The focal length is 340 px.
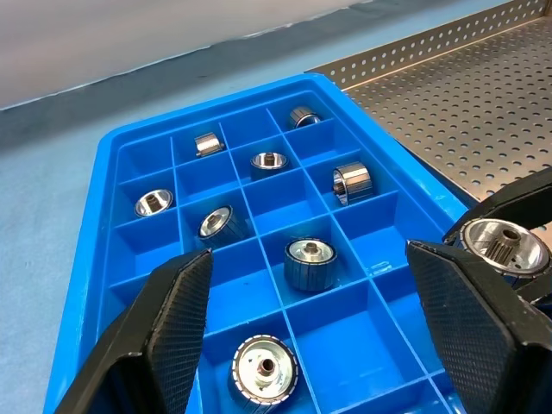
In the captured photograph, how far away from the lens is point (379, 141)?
23.8 cm

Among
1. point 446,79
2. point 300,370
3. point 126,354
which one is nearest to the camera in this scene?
point 126,354

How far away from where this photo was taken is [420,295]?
0.100m

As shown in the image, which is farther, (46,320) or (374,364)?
(46,320)

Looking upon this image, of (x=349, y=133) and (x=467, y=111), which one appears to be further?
(x=467, y=111)

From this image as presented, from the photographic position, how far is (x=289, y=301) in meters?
0.219

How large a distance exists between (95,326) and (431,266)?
169 millimetres

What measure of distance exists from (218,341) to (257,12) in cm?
58.5

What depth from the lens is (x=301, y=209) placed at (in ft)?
0.882

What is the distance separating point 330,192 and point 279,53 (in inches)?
13.05

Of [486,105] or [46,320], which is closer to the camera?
[46,320]

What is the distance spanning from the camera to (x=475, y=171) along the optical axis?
0.924ft

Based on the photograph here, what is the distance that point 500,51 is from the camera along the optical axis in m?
0.424

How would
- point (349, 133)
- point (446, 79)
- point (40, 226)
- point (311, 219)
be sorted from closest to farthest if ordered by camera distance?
point (311, 219) < point (349, 133) < point (40, 226) < point (446, 79)

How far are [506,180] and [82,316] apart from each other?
1.021 feet

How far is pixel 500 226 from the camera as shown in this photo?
0.141 metres

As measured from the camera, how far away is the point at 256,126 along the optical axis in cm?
32.2

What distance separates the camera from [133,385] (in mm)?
62

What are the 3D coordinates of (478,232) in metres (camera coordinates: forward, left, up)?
(0.144, -0.085, -0.009)

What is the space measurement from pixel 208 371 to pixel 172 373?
0.122 m

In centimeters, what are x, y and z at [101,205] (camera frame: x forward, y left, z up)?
(23.5, 12.2, 0.3)

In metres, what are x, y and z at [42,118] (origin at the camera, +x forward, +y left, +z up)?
(0.490, 0.343, 0.135)

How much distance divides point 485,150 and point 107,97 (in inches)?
19.53
